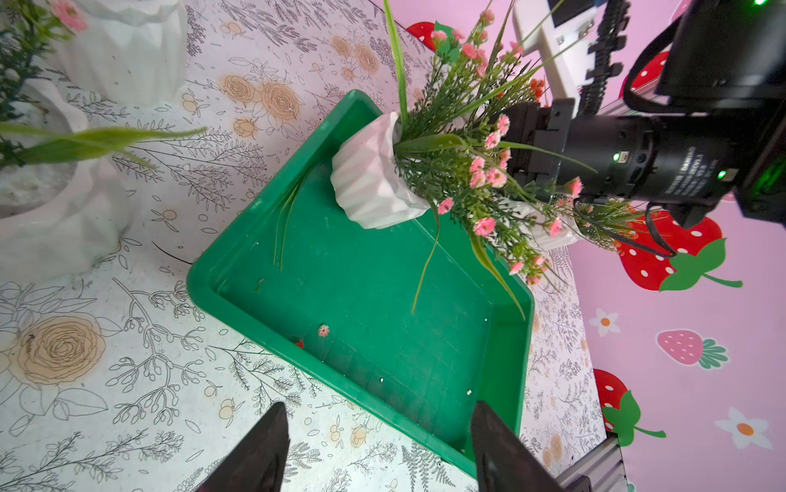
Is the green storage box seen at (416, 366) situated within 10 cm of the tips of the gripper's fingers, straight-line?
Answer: No.
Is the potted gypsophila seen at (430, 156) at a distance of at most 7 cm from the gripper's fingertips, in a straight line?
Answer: No.
